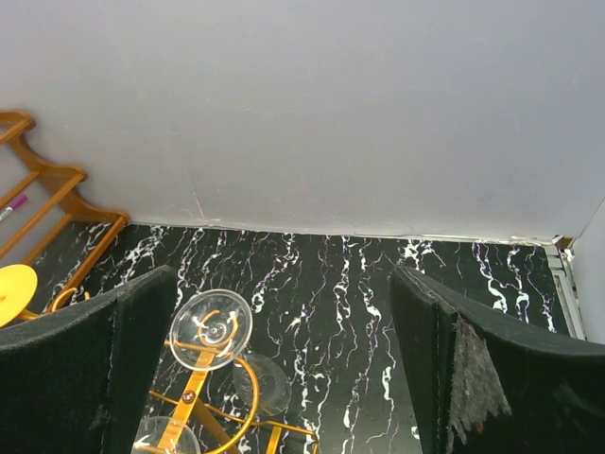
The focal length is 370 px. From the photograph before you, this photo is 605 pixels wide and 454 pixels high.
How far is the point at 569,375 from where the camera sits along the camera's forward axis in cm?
5.4

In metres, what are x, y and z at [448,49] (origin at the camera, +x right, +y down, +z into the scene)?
(0.206, -0.256, 0.523)

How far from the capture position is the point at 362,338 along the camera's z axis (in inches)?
25.05

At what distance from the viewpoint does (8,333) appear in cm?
7.8

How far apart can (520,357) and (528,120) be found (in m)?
0.63

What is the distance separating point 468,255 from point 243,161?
478 mm

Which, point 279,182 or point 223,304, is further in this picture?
point 279,182

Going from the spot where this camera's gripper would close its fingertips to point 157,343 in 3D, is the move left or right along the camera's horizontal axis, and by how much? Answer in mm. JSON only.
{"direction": "left", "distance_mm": 42}

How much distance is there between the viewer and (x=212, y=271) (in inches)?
30.54

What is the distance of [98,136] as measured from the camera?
2.487 feet

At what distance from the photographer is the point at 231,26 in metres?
0.56

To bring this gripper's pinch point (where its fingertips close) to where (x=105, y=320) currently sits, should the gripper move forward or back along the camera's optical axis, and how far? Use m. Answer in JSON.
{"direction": "back", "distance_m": 0.058}

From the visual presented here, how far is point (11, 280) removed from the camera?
0.37 metres

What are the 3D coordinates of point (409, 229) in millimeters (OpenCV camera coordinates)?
(222, -2, 774)

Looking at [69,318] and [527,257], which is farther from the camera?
[527,257]

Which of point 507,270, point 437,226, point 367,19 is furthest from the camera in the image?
point 437,226

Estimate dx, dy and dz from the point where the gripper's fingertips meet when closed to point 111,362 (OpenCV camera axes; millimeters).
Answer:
(-41, 17, -55)

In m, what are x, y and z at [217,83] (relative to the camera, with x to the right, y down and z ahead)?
(-0.145, -0.249, 0.628)

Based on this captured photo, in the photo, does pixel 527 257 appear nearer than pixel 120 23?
No

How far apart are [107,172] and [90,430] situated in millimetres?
857

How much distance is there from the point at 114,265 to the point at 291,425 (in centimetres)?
52.8

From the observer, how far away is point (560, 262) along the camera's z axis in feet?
2.26

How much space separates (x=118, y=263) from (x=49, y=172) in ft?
0.87

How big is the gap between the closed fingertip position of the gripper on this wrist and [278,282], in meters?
0.59

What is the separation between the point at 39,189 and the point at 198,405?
793 mm

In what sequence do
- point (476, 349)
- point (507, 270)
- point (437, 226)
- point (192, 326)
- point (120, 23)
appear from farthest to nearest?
point (437, 226), point (507, 270), point (120, 23), point (192, 326), point (476, 349)

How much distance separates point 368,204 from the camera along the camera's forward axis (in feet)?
2.48
